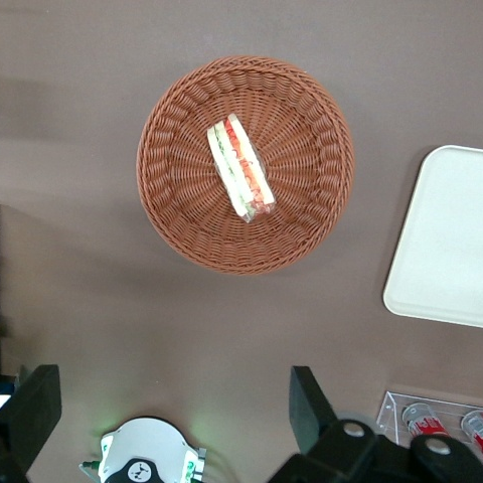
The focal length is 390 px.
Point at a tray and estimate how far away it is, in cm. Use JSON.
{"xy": [466, 243], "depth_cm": 58.3}
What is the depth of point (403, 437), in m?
0.683
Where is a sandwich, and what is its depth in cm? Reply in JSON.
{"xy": [239, 167], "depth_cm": 48.6}
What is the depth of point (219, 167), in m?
0.498
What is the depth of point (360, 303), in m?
0.630
